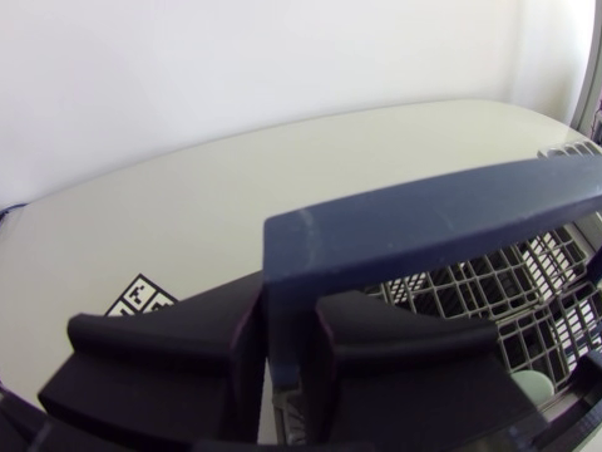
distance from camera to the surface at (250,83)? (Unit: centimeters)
44.1
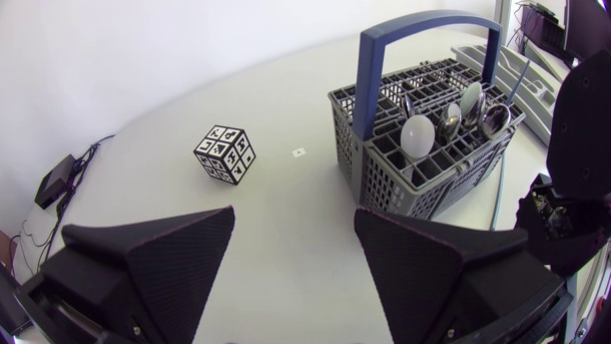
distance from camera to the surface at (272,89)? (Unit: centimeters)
48.3
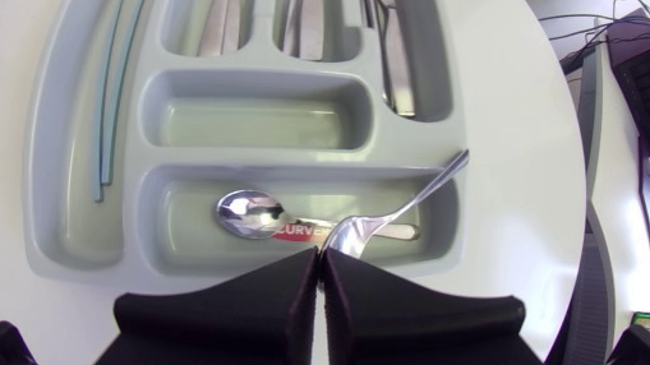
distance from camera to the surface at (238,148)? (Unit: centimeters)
13.9
